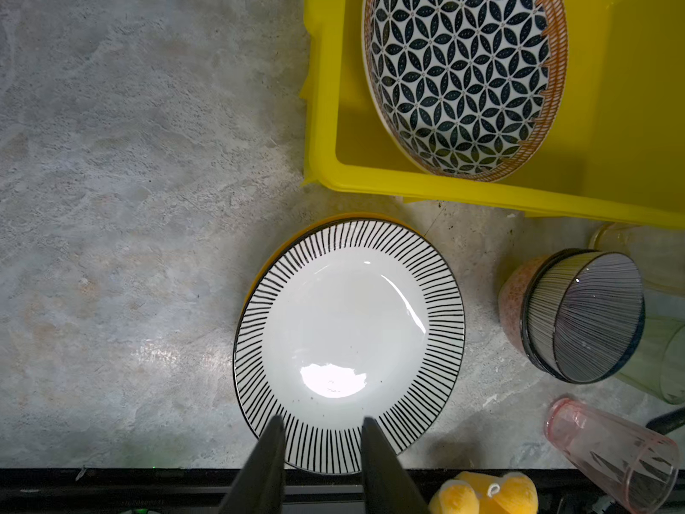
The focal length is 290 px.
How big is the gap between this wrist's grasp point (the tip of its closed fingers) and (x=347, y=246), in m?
0.163

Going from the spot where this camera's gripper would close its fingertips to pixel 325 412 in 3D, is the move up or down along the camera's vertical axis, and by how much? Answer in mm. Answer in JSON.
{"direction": "down", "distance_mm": 80}

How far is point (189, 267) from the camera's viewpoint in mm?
226

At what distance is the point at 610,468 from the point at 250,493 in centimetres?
42.9

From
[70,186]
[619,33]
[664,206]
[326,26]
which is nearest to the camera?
[326,26]

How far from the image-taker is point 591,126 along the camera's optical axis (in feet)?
1.168

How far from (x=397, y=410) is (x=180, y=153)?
0.282m

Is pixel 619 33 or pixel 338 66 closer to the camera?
pixel 338 66

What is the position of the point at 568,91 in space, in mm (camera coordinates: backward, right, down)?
(-340, 245, -168)

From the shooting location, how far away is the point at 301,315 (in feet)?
0.805

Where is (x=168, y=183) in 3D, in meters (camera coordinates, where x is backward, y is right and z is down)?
(-0.215, -0.136, -0.053)

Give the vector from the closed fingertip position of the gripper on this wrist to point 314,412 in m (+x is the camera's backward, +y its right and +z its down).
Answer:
(-0.163, -0.018, 0.078)

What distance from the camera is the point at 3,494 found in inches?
7.61

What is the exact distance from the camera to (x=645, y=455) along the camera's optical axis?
313 mm

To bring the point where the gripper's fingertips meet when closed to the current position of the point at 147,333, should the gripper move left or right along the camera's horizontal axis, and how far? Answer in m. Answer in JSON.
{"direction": "left", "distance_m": 0.149}

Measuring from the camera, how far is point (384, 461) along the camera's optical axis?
0.072 m

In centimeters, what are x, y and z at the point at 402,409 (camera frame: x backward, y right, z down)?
(-27.7, 5.6, 13.7)

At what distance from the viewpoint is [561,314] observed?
0.316 meters

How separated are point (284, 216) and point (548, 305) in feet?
0.765

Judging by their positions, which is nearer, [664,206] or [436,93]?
[436,93]

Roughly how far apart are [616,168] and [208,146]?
415 millimetres

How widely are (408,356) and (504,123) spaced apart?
229 mm

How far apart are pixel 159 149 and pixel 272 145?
8.6 centimetres

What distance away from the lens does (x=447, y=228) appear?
310 millimetres

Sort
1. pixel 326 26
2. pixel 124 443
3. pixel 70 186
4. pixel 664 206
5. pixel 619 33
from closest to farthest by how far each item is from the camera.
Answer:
pixel 326 26
pixel 70 186
pixel 124 443
pixel 664 206
pixel 619 33

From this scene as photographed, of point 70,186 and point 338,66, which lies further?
point 70,186

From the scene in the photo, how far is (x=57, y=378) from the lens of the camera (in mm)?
201
